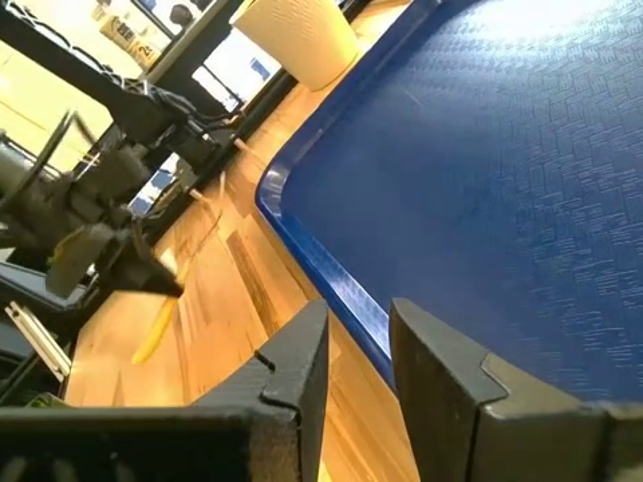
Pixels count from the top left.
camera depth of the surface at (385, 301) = 278 millimetres
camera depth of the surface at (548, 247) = 221 millimetres
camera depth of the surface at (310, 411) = 66 millimetres
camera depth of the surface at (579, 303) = 195 millimetres
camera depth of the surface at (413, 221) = 306 millimetres
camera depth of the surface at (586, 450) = 40 millimetres
